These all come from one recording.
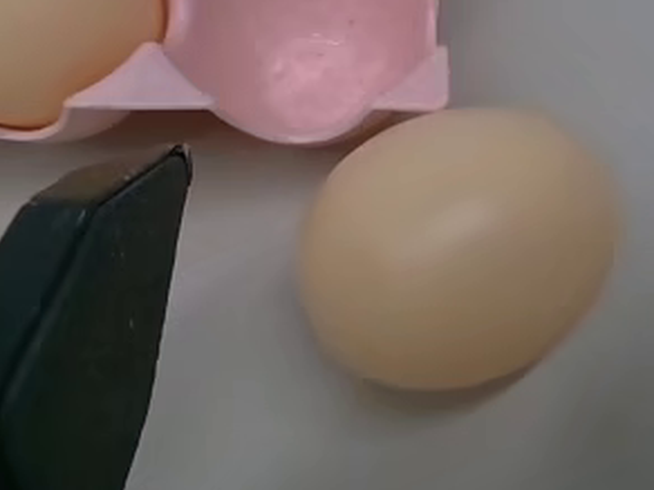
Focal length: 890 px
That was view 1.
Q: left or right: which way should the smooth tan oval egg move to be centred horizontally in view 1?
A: Left.
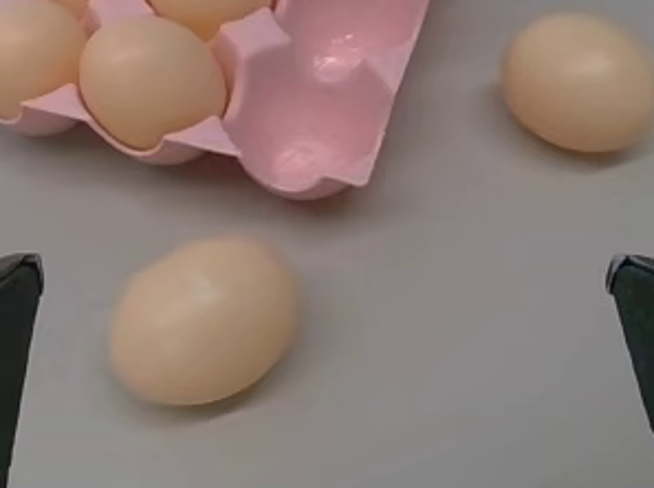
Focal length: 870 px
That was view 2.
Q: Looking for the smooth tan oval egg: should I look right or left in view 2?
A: Left.
